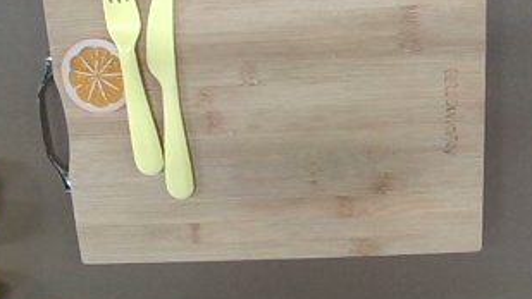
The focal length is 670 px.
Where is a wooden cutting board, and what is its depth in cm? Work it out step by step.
Pixel: (334, 73)
Opposite edges: (66, 119), (485, 103)
Span in pixels = √((485 − 66)² + (119 − 103)²) = 419 px
True span ≈ 32.4 cm
Distance = focal length × true span ÷ span in pixels = 670 × 32.4 ÷ 419 = 51.8 cm
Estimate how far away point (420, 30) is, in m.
0.498
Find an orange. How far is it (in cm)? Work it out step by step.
Pixel: (90, 64)
Opposite edges: (84, 39), (96, 111)
Span in pixels = √((96 − 84)² + (111 − 39)²) = 73 px
True span ≈ 5.6 cm
Distance = focal length × true span ÷ span in pixels = 670 × 5.6 ÷ 73 = 51.4 cm
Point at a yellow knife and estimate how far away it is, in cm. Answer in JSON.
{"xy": [162, 7], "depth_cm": 49.5}
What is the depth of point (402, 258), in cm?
55.6
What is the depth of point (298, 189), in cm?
53.1
